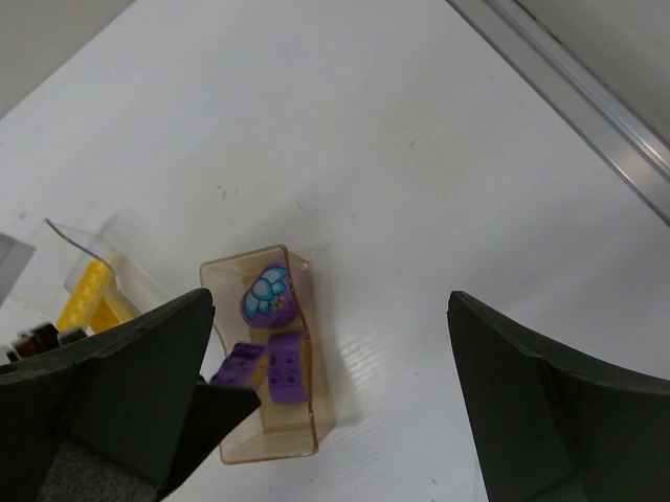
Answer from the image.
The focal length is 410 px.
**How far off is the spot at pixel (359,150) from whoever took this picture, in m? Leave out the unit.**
0.395

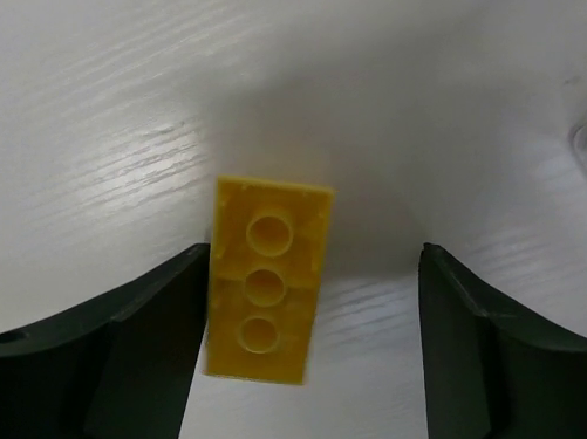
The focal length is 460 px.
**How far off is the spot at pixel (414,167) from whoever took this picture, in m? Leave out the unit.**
0.142

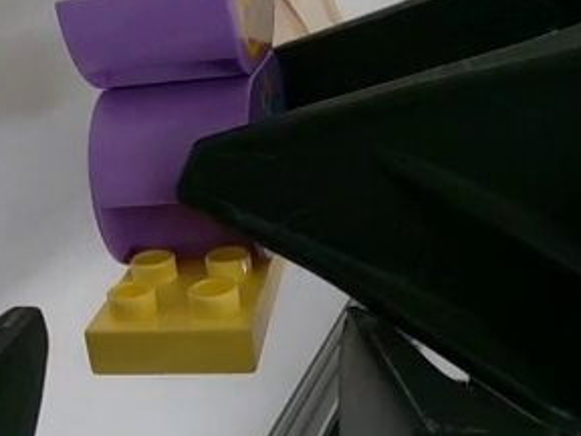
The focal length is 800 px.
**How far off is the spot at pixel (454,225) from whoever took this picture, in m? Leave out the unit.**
0.137

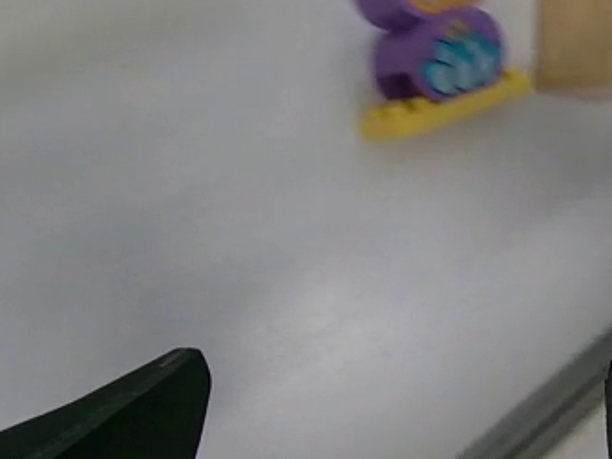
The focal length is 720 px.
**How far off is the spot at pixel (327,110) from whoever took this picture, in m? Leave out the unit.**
0.351

